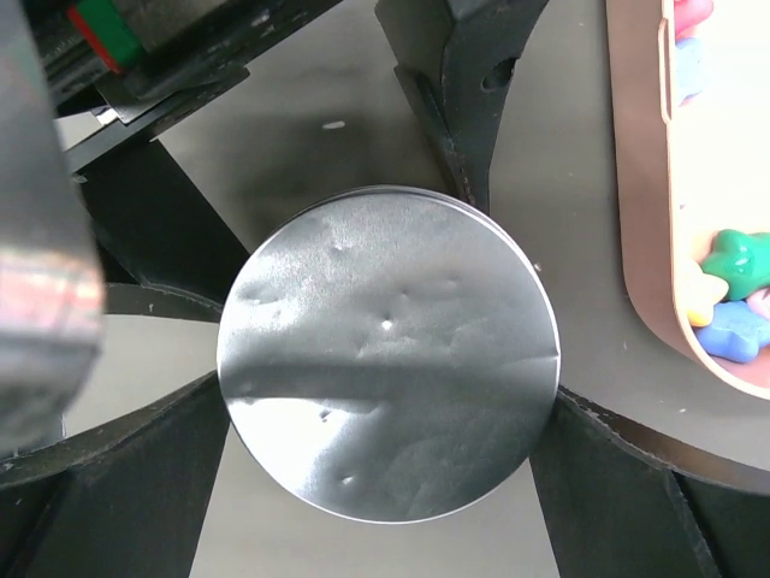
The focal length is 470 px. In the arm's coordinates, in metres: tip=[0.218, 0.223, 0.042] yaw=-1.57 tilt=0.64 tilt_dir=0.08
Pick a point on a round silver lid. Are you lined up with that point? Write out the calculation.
Round silver lid: at (389, 346)
Spot straight below the gripper: (373, 356)
Error right in the picture: about 0.006 m
Error up in the picture: about 0.017 m
Picture right, in the arm's axes = (cos(yaw), sin(yaw)) = (cos(-1.57), sin(-1.57)) = (0.001, -1.000)
Picture up, in the arm's axes = (-sin(yaw), cos(yaw)) = (1.000, 0.001)
Move = error right * picture right + error up * picture up = 0.006 * (0.001, -1.000) + 0.017 * (1.000, 0.001) = (0.017, -0.006) m
Goal = tip + move = (0.218, 0.223) + (0.017, -0.006) = (0.235, 0.217) m
Length of the move = sqrt(0.017^2 + (-0.006)^2) = 0.018 m
Lined up (within 0.02 m)? 0.018 < 0.02, so yes
